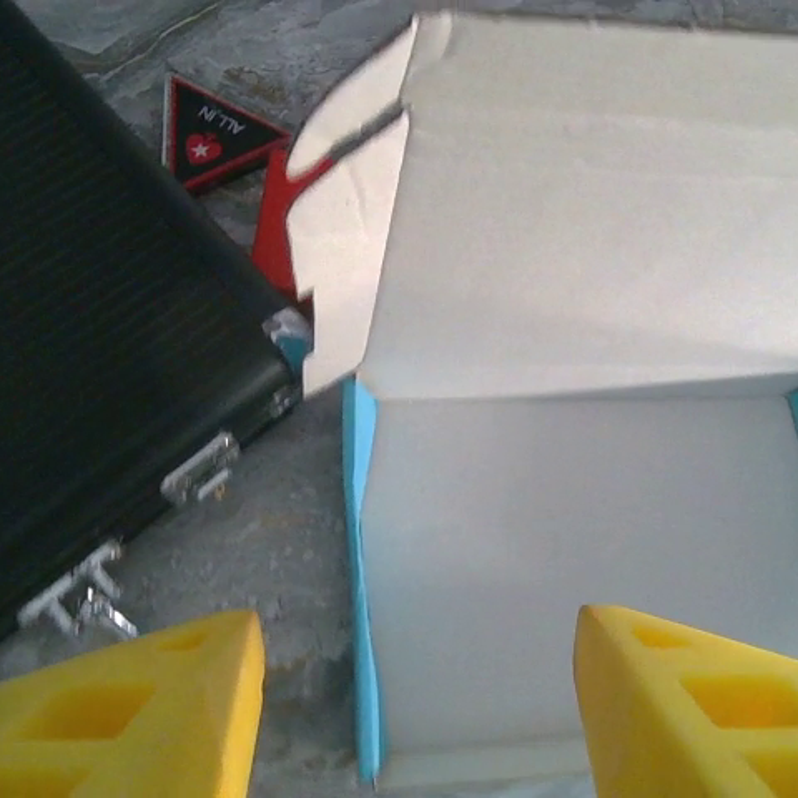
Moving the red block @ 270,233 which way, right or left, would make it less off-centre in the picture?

Right.

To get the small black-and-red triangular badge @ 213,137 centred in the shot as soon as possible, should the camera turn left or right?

Left.

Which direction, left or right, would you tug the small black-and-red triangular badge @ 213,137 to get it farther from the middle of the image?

Left.

